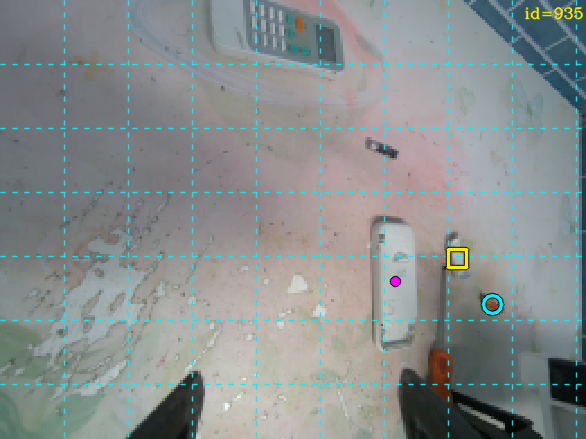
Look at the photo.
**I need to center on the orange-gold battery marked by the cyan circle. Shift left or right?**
right

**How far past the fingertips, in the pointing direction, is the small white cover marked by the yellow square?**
0.229 metres

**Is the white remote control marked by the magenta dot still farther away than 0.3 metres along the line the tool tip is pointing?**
no

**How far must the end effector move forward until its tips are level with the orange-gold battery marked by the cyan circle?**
0.216 metres

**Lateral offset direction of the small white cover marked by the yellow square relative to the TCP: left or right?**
right

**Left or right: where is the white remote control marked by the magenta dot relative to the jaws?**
right

